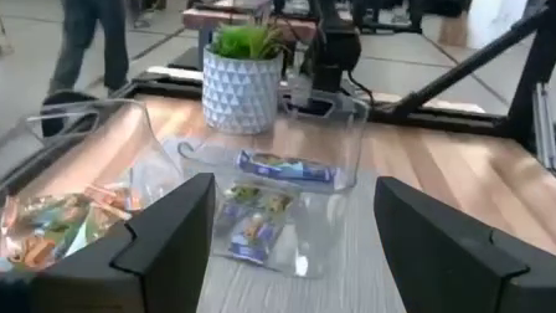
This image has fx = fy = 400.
Q1. Find the depth of the purple bars at (x=282, y=169). A rough figure will do.
A1. 56 cm

